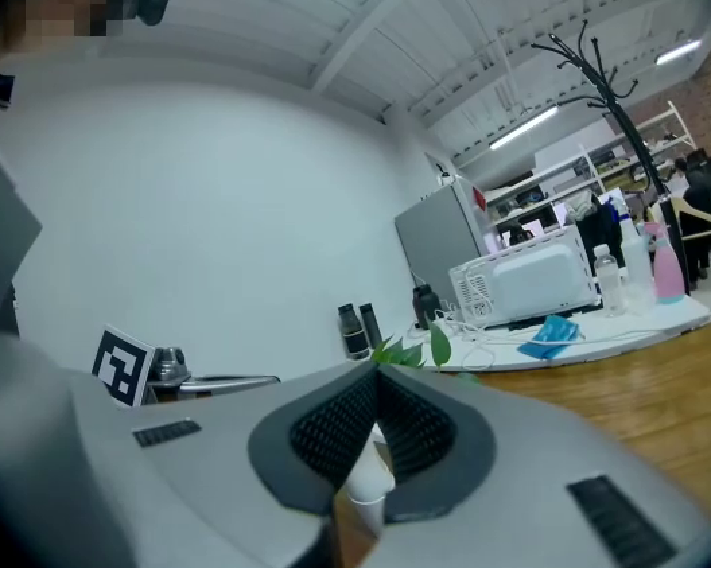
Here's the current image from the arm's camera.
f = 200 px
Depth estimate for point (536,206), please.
214 cm
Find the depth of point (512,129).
175 cm
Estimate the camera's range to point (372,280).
114 cm
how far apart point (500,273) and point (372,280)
69 cm
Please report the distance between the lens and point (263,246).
83 cm
